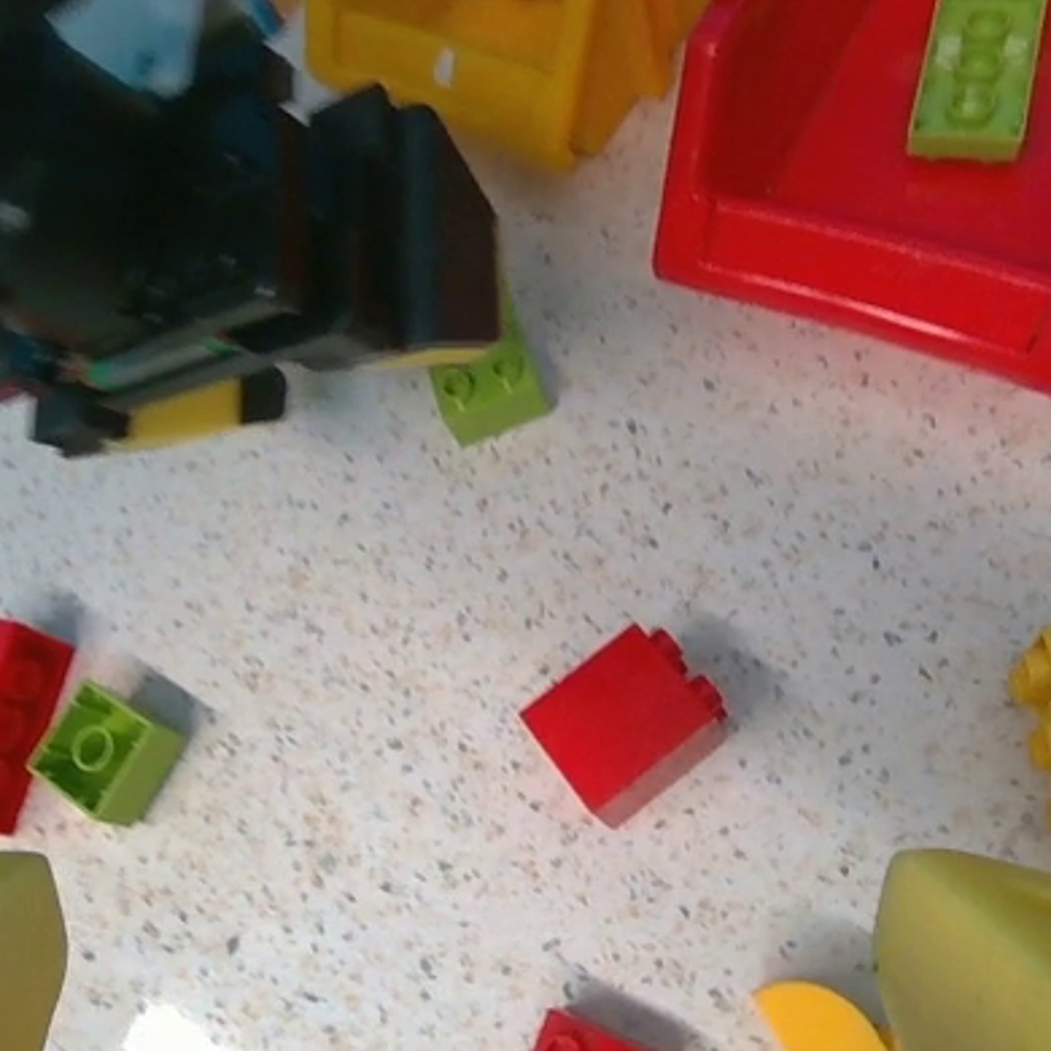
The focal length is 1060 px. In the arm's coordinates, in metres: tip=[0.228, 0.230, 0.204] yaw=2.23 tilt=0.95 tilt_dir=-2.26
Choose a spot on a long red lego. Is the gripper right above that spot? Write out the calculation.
Long red lego: pixel (1, 691)
Going straight down, the gripper lands at: (698, 979)
Error right in the image ≈ -0.202 m
Error up in the image ≈ 0.084 m
Image right, in the arm's axes = (cos(yaw), sin(yaw)) = (cos(2.23), sin(2.23)) = (-0.612, 0.790)
Image up, in the arm's axes = (-sin(yaw), cos(yaw)) = (-0.790, -0.612)
Move = error right * image right + error up * image up = -0.202 * (-0.612, 0.790) + 0.084 * (-0.790, -0.612) = (0.057, -0.211) m
New position = tip + move = (0.228, 0.230) + (0.057, -0.211) = (0.285, 0.019) m
Distance to move = sqrt(0.057^2 + (-0.211)^2) = 0.219 m
Lined up (within 0.02 m)? 0.219 >= 0.02, so no
